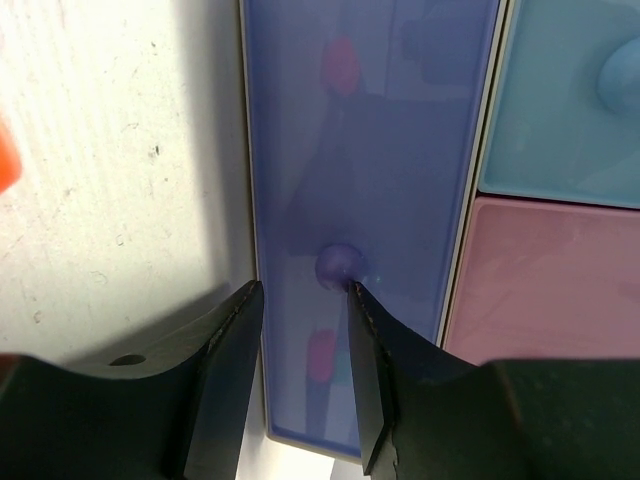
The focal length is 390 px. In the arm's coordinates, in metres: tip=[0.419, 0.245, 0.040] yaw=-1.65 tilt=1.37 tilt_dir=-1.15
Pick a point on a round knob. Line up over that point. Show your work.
Round knob: at (618, 82)
Going straight down, the gripper lands at: (303, 289)
Offset right in the picture ≈ -0.005 m (as if seen from straight overhead; perspective puts the point's pixel right of the landing spot)
Offset up in the picture ≈ 0.074 m
Picture right, in the arm's axes = (cos(yaw), sin(yaw)) = (cos(-1.65), sin(-1.65)) = (-0.079, -0.997)
Picture up, in the arm's axes = (-sin(yaw), cos(yaw)) = (0.997, -0.079)
Move = offset right × picture right + offset up × picture up = -0.005 × (-0.079, -0.997) + 0.074 × (0.997, -0.079) = (0.074, -0.001) m
New position = tip + move = (0.419, 0.245) + (0.074, -0.001) = (0.493, 0.244) m
Length of the move = √(0.074² + (-0.001)²) = 0.074 m
Lined up already (within 0.02 m)? 0.074 ≥ 0.02, so no
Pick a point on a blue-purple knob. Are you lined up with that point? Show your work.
Blue-purple knob: at (341, 264)
Going straight down, the gripper lands at: (303, 289)
Offset right in the picture ≈ 0.000 m
Offset up in the picture ≈ 0.013 m
Picture right, in the arm's axes = (cos(yaw), sin(yaw)) = (cos(-1.65), sin(-1.65)) = (-0.079, -0.997)
Picture up, in the arm's axes = (-sin(yaw), cos(yaw)) = (0.997, -0.079)
Move = offset right × picture right + offset up × picture up = 0.000 × (-0.079, -0.997) + 0.013 × (0.997, -0.079) = (0.013, -0.001) m
New position = tip + move = (0.419, 0.245) + (0.013, -0.001) = (0.432, 0.244) m
Length of the move = √(0.013² + (-0.001)²) = 0.013 m
Lined up (within 0.02 m)? 0.013 < 0.02, so yes
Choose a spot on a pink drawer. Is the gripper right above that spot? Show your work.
Pink drawer: at (550, 280)
Going straight down, the gripper lands at: (303, 289)
Offset right in the picture ≈ 0.005 m
Offset up in the picture ≈ 0.012 m
Picture right, in the arm's axes = (cos(yaw), sin(yaw)) = (cos(-1.65), sin(-1.65)) = (-0.079, -0.997)
Picture up, in the arm's axes = (-sin(yaw), cos(yaw)) = (0.997, -0.079)
Move = offset right × picture right + offset up × picture up = 0.005 × (-0.079, -0.997) + 0.012 × (0.997, -0.079) = (0.012, -0.006) m
New position = tip + move = (0.419, 0.245) + (0.012, -0.006) = (0.431, 0.239) m
Length of the move = √(0.012² + (-0.006)²) = 0.013 m
Lined up (within 0.02 m)? 0.013 < 0.02, so yes
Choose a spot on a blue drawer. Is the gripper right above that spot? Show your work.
Blue drawer: at (365, 89)
Going straight down, the gripper lands at: (303, 289)
Offset right in the picture ≈ -0.004 m
Offset up in the picture ≈ 0.072 m
Picture right, in the arm's axes = (cos(yaw), sin(yaw)) = (cos(-1.65), sin(-1.65)) = (-0.079, -0.997)
Picture up, in the arm's axes = (-sin(yaw), cos(yaw)) = (0.997, -0.079)
Move = offset right × picture right + offset up × picture up = -0.004 × (-0.079, -0.997) + 0.072 × (0.997, -0.079) = (0.072, -0.002) m
New position = tip + move = (0.419, 0.245) + (0.072, -0.002) = (0.491, 0.243) m
Length of the move = √(0.072² + (-0.002)²) = 0.072 m
Lined up (within 0.02 m)? 0.072 ≥ 0.02, so no
